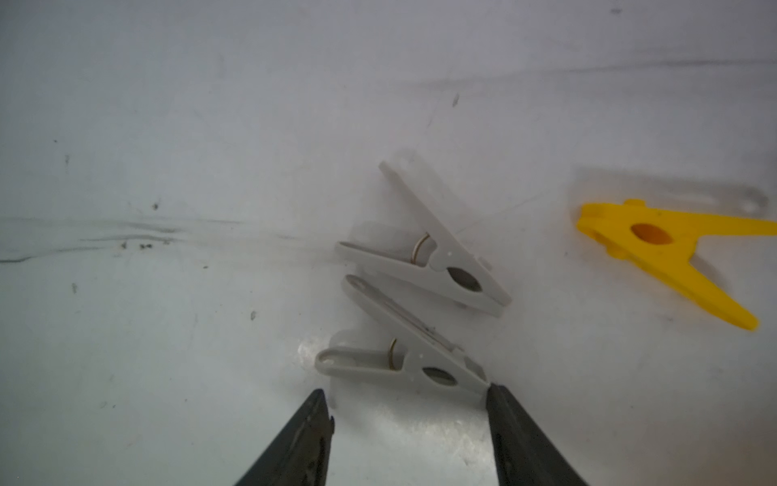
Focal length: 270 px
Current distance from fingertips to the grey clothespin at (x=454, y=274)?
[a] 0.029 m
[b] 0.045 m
b
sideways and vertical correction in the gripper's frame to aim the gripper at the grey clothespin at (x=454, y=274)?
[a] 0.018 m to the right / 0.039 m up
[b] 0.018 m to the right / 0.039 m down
a
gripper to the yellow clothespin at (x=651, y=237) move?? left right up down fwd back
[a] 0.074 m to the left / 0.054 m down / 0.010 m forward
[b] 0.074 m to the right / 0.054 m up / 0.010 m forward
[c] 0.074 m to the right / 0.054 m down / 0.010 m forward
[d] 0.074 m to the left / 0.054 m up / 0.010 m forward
b
